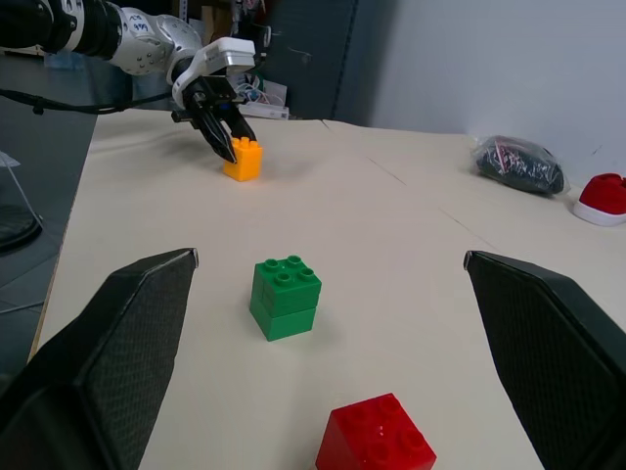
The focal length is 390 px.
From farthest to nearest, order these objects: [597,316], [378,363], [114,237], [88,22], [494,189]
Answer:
[494,189]
[88,22]
[114,237]
[378,363]
[597,316]

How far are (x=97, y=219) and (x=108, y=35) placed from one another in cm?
22.0

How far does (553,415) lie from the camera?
2.62 inches

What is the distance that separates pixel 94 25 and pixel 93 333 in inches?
17.32

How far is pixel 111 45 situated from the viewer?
412mm

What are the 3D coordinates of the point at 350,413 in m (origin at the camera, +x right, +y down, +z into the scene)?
(0.017, 0.070, 0.149)

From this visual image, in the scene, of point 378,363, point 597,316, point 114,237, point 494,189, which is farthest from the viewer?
point 494,189

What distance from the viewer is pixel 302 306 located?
231 mm

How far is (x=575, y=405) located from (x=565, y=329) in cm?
1.2

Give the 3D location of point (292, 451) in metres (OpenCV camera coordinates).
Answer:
(-0.007, 0.097, 0.171)

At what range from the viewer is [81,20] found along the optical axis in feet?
1.24

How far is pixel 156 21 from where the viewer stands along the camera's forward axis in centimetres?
44.1

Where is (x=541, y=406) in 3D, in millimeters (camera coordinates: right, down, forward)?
(42, 31, 70)

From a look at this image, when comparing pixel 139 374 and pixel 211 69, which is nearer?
pixel 139 374

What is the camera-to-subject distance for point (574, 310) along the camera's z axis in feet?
0.21

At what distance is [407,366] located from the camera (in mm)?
229

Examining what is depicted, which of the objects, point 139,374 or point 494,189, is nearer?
point 139,374

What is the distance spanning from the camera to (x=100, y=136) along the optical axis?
1.543 feet

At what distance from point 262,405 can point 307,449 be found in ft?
0.10

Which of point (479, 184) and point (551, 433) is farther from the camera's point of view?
point (479, 184)

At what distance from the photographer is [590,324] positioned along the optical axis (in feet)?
0.20

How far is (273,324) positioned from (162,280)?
0.15 metres

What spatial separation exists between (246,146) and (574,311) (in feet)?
1.29
